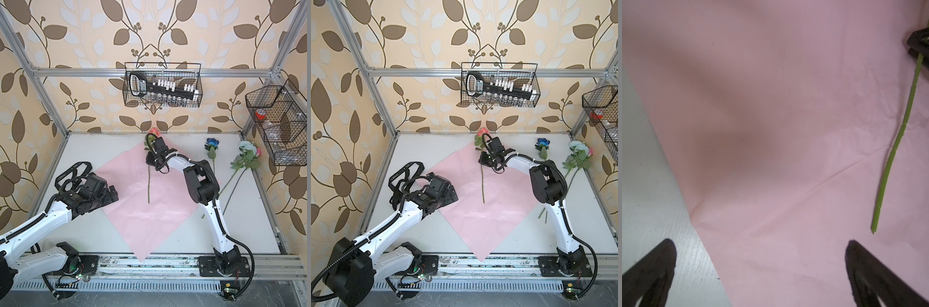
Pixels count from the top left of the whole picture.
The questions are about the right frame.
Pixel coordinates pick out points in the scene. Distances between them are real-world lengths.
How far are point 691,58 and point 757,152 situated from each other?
0.11 metres

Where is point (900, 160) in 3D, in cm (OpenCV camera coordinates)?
(17.3, 0.9, 25.6)

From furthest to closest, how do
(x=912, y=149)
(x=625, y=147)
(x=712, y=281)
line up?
(x=912, y=149), (x=712, y=281), (x=625, y=147)

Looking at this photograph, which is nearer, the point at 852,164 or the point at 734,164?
the point at 734,164

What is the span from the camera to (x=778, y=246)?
192 mm

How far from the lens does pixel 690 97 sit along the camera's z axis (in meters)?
0.16

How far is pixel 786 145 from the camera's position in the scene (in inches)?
7.72

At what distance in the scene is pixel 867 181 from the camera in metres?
0.23

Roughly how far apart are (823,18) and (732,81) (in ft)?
0.45

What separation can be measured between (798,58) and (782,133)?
0.279 feet

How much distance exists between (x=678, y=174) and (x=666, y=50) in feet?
0.37

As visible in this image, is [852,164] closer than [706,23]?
No

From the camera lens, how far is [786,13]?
19.8 cm

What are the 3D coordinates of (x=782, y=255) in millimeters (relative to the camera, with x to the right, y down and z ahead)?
(7, 107, 193)

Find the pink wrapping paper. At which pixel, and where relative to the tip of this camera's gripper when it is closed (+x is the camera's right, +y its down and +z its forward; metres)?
(781, 106), offset (0.015, -0.100, 0.101)

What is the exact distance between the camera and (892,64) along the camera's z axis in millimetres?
252

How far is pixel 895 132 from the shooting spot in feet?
0.83

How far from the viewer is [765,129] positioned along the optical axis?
0.19m
